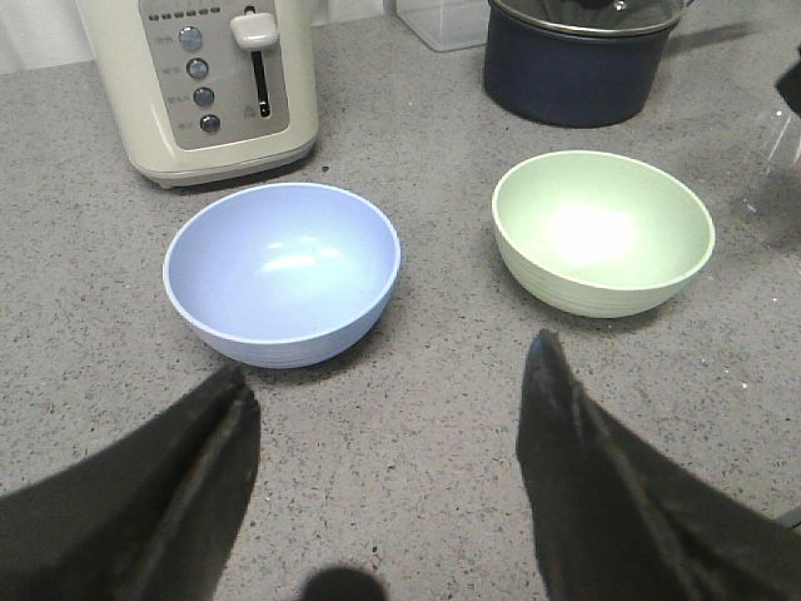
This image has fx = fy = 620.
What's the camera's distance to the blue bowl at pixel [282, 272]?
1) 2.9 in
2) 9.1 in
3) 15.9 in
4) 5.2 in

3) 15.9 in

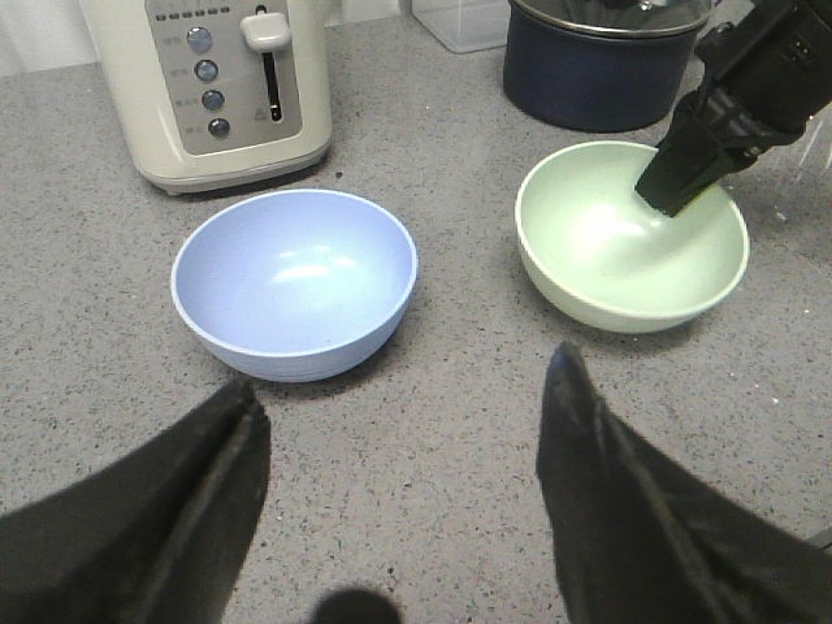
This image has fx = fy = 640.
What's the camera's distance to the green bowl at pixel [628, 269]?
1) 9.6 in
2) 16.8 in
3) 5.4 in
4) 3.1 in

2) 16.8 in

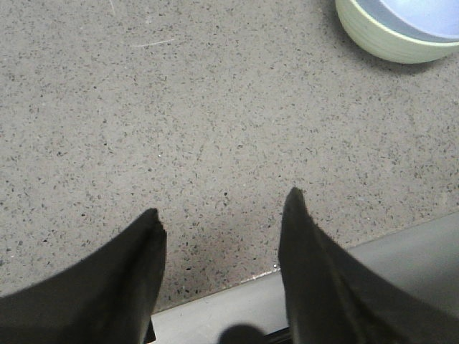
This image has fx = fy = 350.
What's the camera's distance to the green bowl at pixel [384, 43]?
1) 5.1 in
2) 11.1 in
3) 2.3 in

2) 11.1 in

